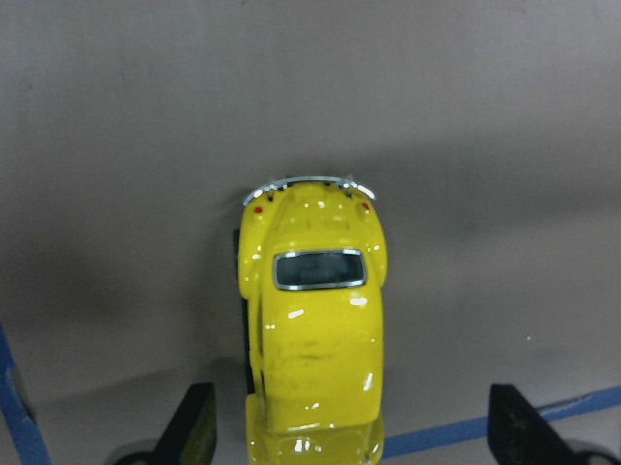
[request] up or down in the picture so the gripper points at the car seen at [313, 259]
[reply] Up
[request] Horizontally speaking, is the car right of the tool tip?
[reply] No
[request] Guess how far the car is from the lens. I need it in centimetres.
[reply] Roughly 13.0 cm
